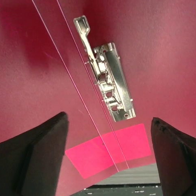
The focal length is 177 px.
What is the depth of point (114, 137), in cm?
24.7
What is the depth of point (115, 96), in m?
0.21
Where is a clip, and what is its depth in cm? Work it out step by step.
Pixel: (110, 81)
Edges: (93, 72), (120, 62)
Size in the image = sqrt((120 - 93)^2 + (72 - 62)^2) = 29 px
True size ≈ 3.1 cm
Distance from the camera = focal length * true size / size in the image = 177 * 3.1 / 29 = 18.9 cm
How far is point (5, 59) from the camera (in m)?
0.17
